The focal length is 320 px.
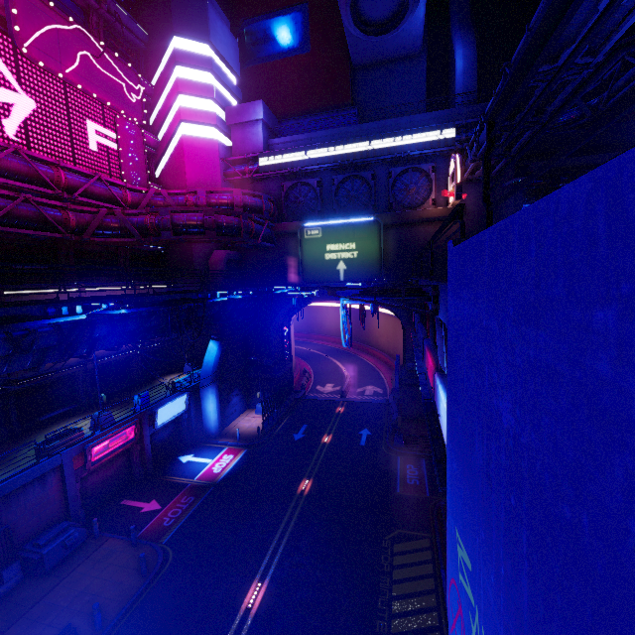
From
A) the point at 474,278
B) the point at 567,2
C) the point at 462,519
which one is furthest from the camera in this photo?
the point at 462,519

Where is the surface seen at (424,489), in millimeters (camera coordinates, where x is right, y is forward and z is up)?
(6687, 19906, -10793)

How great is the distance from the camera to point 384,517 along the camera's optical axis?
1775 centimetres

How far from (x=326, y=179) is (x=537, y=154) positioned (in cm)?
1841

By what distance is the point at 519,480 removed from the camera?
1.74 m

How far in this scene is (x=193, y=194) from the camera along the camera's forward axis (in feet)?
88.7

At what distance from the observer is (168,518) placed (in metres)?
18.4

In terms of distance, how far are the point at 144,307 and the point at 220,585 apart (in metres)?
12.8

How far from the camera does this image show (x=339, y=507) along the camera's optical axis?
1869 cm

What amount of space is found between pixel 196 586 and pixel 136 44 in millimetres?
41786

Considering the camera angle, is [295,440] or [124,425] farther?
[295,440]

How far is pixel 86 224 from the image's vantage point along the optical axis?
21.1 metres

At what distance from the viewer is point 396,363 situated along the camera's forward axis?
2158 cm

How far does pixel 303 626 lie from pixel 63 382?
875 inches

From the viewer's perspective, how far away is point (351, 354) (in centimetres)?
5594

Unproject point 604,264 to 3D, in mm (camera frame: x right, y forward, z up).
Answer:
(892, 986, 165)

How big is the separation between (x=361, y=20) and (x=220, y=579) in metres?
37.7

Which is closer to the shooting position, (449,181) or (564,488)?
(564,488)

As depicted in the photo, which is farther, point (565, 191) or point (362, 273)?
point (362, 273)

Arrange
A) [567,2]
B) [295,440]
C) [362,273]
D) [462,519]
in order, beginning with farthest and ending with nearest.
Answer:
[362,273]
[295,440]
[462,519]
[567,2]

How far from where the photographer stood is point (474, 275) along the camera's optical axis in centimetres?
273

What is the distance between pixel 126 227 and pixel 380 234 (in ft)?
64.8

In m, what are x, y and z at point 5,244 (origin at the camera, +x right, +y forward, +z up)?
(-19.53, 19.88, 4.57)
